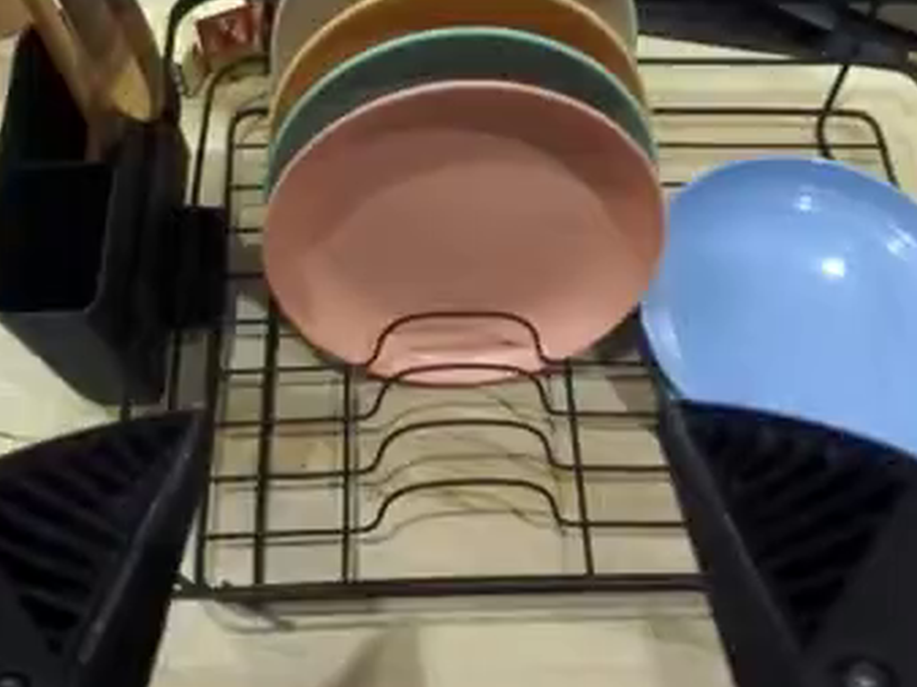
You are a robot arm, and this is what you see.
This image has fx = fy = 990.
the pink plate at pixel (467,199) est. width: 17.2 cm
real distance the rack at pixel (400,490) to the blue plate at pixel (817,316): 23.0 cm
